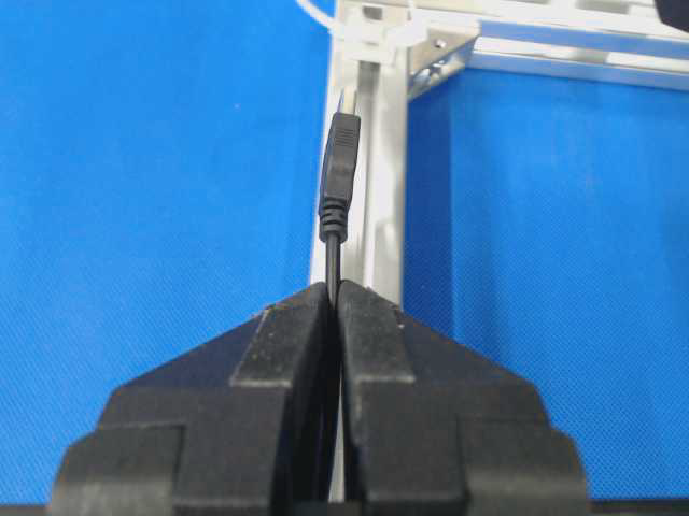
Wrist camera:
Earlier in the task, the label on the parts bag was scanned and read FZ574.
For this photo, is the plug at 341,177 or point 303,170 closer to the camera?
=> plug at 341,177
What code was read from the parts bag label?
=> FZ574
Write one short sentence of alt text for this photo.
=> A black cable end between gripper fingertips, in front of a pale bar on a blue surface.
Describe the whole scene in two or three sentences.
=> Two dark gripper fingers reach in from the bottom of the view, with a thin black cable ending in a black connector just beyond their tips. Behind it is a pale, channel-like bar that meets a metal rail near the top. The surface underneath is blue and finely textured.
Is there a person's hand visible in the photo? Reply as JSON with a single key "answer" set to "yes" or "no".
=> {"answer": "no"}
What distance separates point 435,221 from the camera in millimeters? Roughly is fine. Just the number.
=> 264
